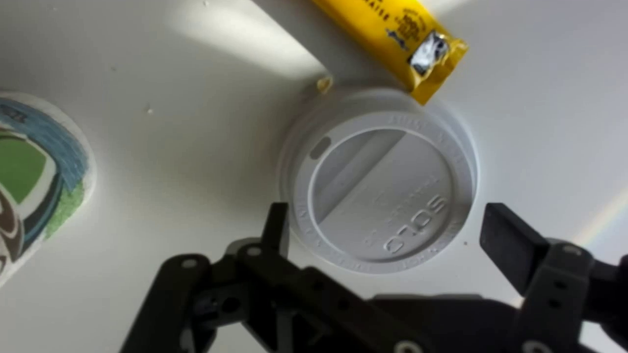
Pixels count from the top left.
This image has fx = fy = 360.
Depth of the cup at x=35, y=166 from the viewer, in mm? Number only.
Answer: 123
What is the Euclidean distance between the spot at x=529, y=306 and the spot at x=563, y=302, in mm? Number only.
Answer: 10
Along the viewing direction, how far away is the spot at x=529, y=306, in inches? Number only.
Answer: 3.3
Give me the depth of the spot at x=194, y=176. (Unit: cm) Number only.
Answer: 16.7
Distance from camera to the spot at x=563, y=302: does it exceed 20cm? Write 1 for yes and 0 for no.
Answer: 0
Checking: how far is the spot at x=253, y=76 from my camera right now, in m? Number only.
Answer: 0.150
